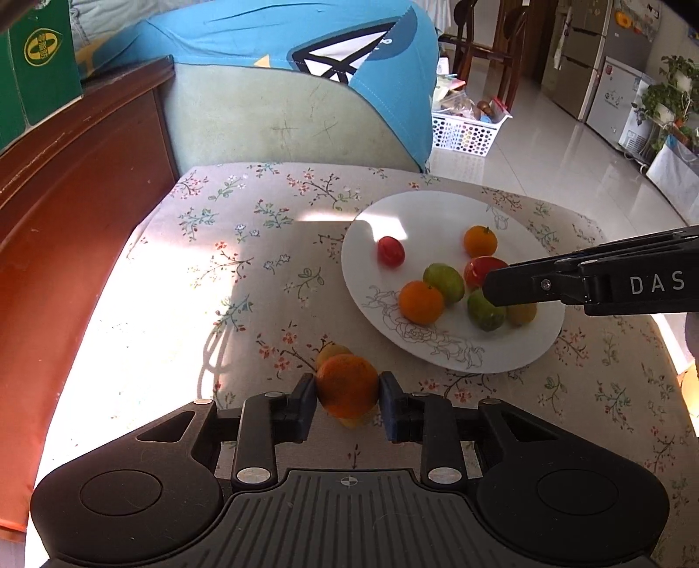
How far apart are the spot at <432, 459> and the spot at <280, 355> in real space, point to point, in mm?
161mm
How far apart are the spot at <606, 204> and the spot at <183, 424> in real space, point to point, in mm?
1709mm
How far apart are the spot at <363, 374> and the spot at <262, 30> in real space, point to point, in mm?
323mm
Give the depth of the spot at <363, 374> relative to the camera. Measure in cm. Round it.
13cm
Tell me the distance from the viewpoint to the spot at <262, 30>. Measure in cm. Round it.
23cm
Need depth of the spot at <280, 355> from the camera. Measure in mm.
214mm
